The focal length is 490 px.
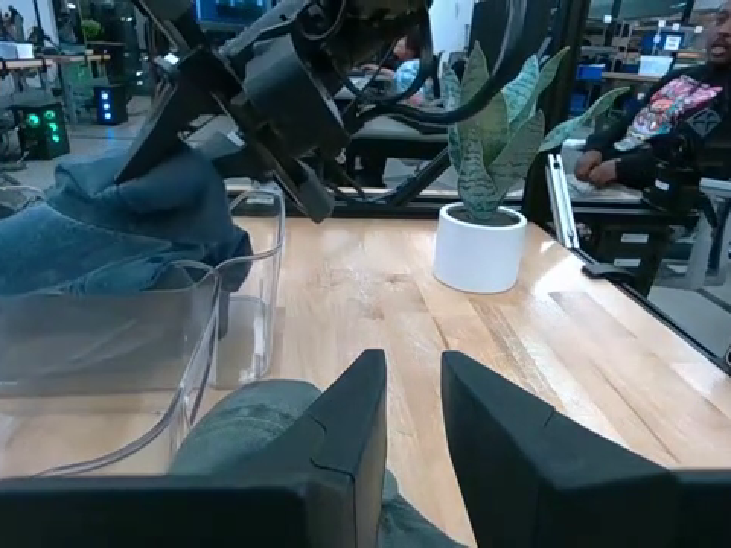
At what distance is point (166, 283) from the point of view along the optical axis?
32.4cm

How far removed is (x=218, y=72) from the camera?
0.907 ft

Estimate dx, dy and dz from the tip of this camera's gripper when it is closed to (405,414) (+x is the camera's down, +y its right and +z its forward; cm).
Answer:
(8.0, 1.9, 24.0)

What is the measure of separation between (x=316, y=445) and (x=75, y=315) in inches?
12.39

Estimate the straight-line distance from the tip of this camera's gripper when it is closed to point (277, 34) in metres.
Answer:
0.237

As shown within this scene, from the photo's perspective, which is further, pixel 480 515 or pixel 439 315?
pixel 439 315

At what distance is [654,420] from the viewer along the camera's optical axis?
36.2 centimetres

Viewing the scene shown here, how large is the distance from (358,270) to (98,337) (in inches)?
12.17

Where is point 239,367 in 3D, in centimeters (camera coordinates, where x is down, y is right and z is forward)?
(7.3, -9.8, 38.5)

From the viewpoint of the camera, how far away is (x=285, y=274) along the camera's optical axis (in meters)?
0.562

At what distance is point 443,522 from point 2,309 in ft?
0.980

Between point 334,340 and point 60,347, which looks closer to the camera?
point 60,347

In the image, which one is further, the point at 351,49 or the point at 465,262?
the point at 465,262

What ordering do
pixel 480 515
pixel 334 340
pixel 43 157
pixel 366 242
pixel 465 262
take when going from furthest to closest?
pixel 43 157 > pixel 366 242 > pixel 465 262 > pixel 334 340 > pixel 480 515

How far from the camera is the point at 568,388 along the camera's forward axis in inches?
15.45

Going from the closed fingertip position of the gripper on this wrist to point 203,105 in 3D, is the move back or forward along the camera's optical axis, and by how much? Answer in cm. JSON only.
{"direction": "forward", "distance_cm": 17.6}

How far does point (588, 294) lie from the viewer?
0.566m

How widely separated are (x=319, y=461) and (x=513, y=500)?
2.7cm

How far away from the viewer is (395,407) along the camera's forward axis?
0.359 meters

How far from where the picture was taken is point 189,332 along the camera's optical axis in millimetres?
348

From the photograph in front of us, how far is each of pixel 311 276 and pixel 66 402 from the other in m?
0.282

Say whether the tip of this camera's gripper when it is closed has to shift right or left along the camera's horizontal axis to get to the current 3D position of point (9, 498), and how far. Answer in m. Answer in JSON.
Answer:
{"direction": "left", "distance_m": 0.035}

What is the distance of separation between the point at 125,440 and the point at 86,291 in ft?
0.322

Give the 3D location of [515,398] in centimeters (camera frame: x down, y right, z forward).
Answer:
(2.0, 2.4, 7.9)

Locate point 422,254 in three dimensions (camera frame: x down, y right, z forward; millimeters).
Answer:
(-25, 74, 644)

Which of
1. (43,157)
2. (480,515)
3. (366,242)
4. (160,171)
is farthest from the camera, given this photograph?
(43,157)

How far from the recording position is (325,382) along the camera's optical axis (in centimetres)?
38.2
